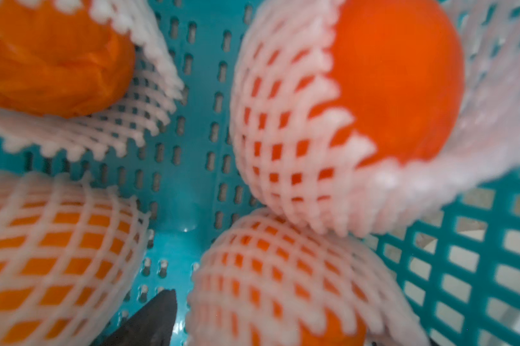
jaw alignment to the blue basket at 180,173 (centimeters):
left by 5.1 and up by 3.5
forward gap from the gripper tips along the approach axis to the blue basket at 180,173 (centimeters):
4.3
